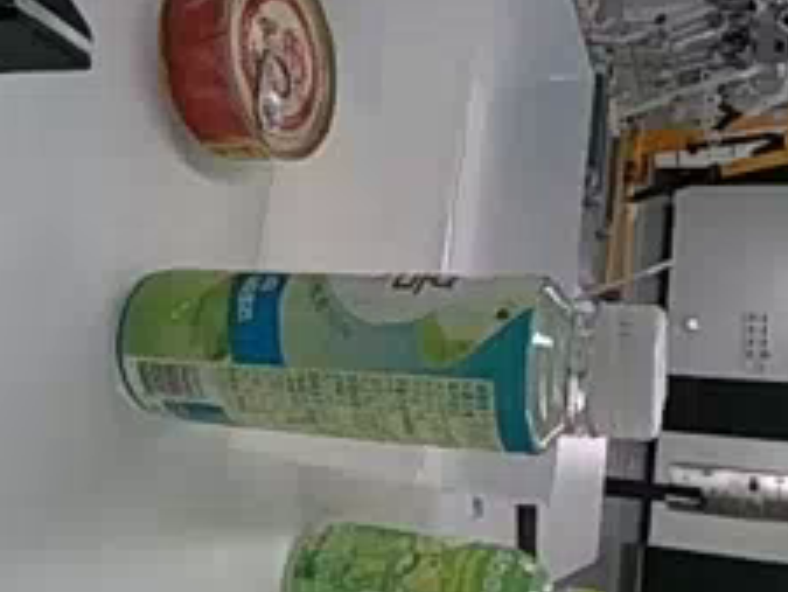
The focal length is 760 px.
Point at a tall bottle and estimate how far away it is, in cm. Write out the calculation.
Position in the image: (341, 362)
Edges: (119, 353), (662, 370)
Size in pixels = sqrt((662 - 119)^2 + (370 - 353)^2) = 543 px
Actual size ≈ 18.7 cm
Depth = focal length * actual size / size in pixels = 760 * 18.7 / 543 = 26.2 cm
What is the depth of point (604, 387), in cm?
23.0
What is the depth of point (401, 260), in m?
0.334
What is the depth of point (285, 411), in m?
0.257
